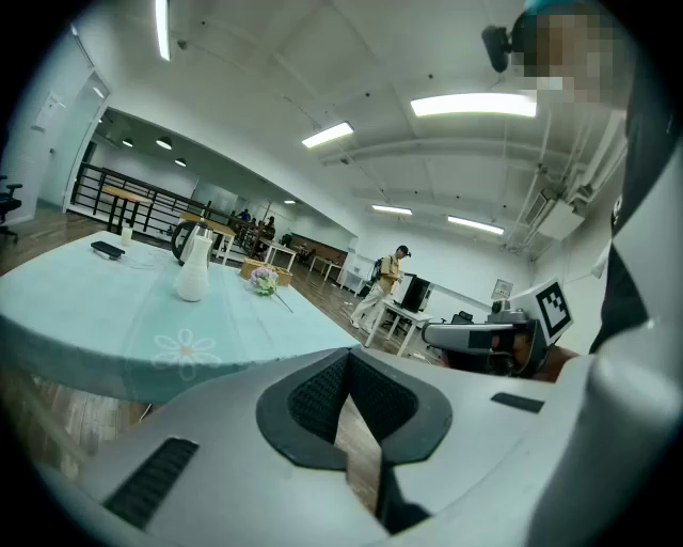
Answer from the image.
The depth of the vase @ [194, 277] is thirty-eight centimetres.
Of pixel [330, 198] and pixel [318, 275], the one with the larger depth is pixel [318, 275].
Of pixel [352, 412] and pixel [249, 344], the one with the larger depth is pixel [352, 412].
The depth of pixel [261, 208] is four hundred fifty-nine centimetres.
The vase @ [194, 277] and pixel [330, 198] are five hundred three centimetres apart.
Relative to the camera, pixel [448, 201] sits at a depth of three hundred forty centimetres.
Relative to the camera, pixel [237, 377] sits at a depth of six centimetres.
